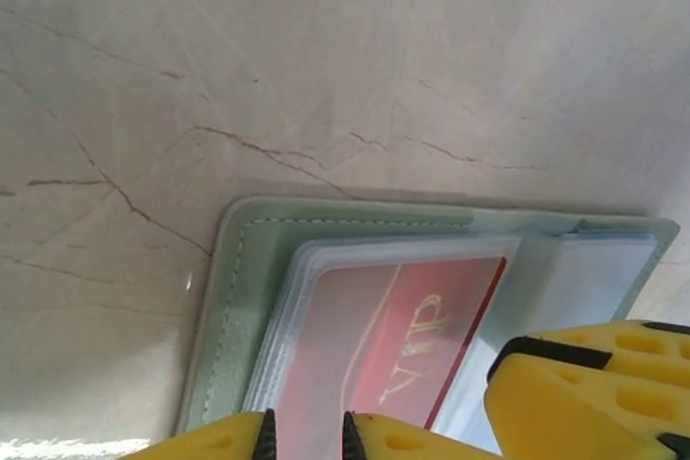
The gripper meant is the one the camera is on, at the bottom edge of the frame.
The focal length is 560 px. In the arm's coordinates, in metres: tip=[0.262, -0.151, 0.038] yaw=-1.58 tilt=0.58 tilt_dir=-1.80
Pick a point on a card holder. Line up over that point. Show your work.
Card holder: at (225, 316)
Spot straight below the gripper: (259, 375)
Offset right in the picture ≈ -0.003 m
Offset up in the picture ≈ 0.012 m
Picture right, in the arm's axes = (cos(yaw), sin(yaw)) = (cos(-1.58), sin(-1.58)) = (-0.009, -1.000)
Picture up, in the arm's axes = (-sin(yaw), cos(yaw)) = (1.000, -0.009)
Move = offset right × picture right + offset up × picture up = -0.003 × (-0.009, -1.000) + 0.012 × (1.000, -0.009) = (0.012, 0.003) m
New position = tip + move = (0.262, -0.151) + (0.012, 0.003) = (0.274, -0.148) m
Length of the move = √(0.012² + 0.003²) = 0.012 m
Already lined up (within 0.02 m)? 0.012 < 0.02, so yes
